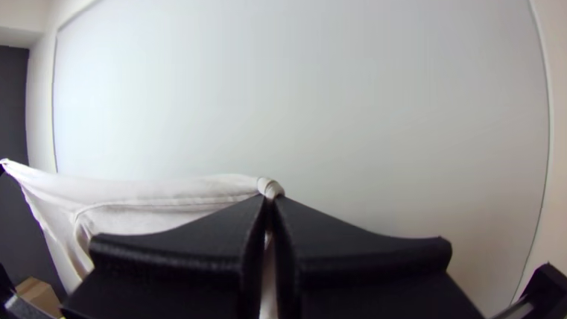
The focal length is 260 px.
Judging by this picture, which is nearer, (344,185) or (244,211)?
(244,211)

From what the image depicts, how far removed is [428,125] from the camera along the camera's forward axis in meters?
0.474

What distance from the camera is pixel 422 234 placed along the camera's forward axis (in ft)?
1.708

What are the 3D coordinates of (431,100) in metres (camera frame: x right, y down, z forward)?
(0.309, -0.115, 0.460)

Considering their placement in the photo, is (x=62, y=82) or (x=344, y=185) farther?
(x=62, y=82)

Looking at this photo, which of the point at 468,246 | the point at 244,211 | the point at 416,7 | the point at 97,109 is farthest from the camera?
the point at 97,109

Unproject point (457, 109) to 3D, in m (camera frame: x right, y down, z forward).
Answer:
(0.374, -0.096, 0.447)

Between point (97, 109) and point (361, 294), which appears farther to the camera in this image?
point (97, 109)

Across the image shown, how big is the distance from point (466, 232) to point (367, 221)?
0.268 m

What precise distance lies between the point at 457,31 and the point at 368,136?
0.319 meters

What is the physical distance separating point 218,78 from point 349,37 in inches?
12.35

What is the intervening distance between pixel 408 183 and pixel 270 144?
31.7 centimetres

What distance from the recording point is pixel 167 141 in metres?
0.635

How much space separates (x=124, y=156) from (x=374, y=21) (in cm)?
78.3

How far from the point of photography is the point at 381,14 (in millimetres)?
450

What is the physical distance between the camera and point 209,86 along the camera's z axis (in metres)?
0.577

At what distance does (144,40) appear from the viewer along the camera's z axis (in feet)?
2.010

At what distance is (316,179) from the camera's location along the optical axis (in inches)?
21.86

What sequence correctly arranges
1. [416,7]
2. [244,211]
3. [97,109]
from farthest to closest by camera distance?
[97,109]
[416,7]
[244,211]

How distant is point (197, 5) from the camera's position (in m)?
0.552

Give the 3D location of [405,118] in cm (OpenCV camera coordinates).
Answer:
(25.4, -7.9, 48.3)

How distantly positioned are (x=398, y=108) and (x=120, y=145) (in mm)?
783

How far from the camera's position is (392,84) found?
475 mm
